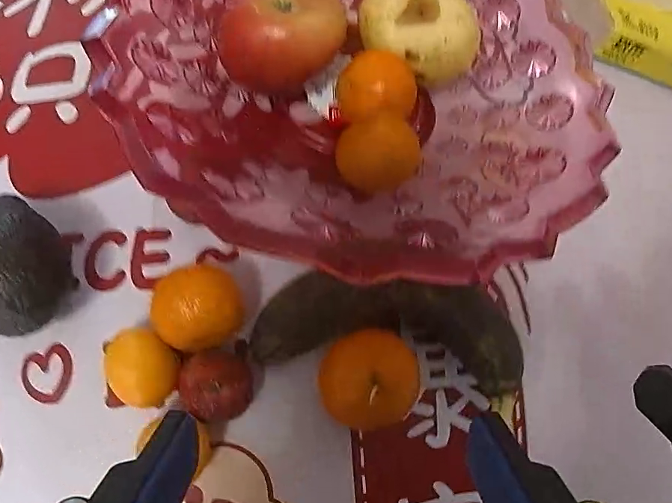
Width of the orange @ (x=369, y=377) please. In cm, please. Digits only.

4.2

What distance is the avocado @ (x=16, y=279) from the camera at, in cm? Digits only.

15.7

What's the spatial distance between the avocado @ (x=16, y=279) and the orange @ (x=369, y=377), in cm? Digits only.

15.1

